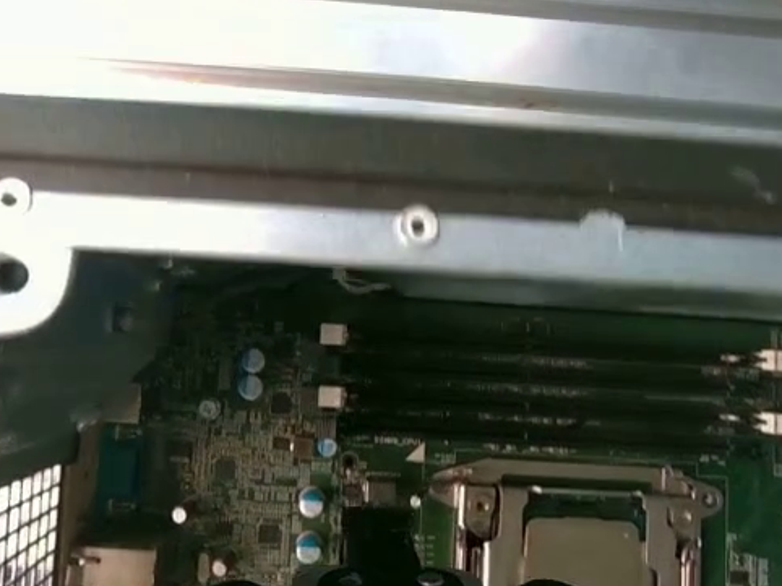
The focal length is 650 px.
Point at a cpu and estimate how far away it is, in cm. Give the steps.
Pixel: (583, 552)
Endpoints: (524, 552), (648, 567)
Span in the image = √((648 − 524)² + (567 − 552)²) = 125 px
Physical span ≈ 4.2 cm
Distance = focal length × physical span ÷ span in the image = 650 × 4.2 ÷ 125 = 21.8 cm
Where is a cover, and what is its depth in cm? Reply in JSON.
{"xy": [466, 499], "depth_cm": 21.6}
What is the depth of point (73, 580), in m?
0.19
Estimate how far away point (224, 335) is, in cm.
22.5
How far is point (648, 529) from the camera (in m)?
0.21
